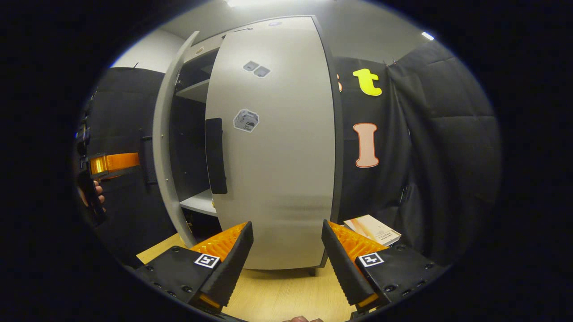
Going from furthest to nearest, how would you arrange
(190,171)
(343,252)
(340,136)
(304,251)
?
(190,171), (304,251), (340,136), (343,252)

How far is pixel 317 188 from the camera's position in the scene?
0.860 feet

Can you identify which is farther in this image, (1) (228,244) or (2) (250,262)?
(2) (250,262)

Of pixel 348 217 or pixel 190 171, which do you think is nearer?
pixel 190 171

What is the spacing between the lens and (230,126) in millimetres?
254

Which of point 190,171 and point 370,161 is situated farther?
point 370,161

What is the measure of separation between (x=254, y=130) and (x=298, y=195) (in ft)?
0.535

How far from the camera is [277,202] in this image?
0.885 feet

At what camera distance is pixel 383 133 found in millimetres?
728

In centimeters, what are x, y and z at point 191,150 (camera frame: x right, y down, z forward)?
(-38.6, -6.6, 48.0)

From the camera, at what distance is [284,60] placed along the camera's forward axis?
22.4 centimetres

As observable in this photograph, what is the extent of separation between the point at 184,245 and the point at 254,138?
2.329ft

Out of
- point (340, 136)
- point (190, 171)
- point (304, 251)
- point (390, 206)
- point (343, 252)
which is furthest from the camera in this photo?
point (390, 206)

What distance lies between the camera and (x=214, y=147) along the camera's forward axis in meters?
0.231

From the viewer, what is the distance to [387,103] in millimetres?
701

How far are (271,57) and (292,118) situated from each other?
0.175 metres

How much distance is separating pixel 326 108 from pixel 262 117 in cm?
12.2

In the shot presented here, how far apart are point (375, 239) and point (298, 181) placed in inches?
18.22

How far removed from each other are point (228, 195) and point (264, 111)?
0.204 meters

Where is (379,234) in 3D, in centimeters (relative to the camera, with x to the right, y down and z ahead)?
(38.1, 32.7, 42.7)

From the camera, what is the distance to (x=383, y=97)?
701 millimetres

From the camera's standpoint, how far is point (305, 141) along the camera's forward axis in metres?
0.249

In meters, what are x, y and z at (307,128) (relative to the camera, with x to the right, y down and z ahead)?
(0.037, -0.074, 0.246)
